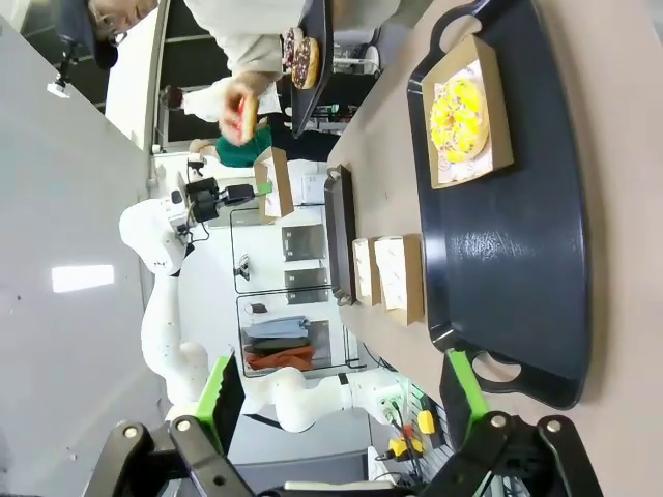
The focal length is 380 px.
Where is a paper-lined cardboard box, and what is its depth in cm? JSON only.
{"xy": [270, 166], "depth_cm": 72.0}
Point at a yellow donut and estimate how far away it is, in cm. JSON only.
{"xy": [459, 123], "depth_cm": 35.8}
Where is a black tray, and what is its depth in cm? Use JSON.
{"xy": [508, 264], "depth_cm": 35.2}
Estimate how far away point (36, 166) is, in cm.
180.7
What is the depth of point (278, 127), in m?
2.904
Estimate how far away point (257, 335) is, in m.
4.237
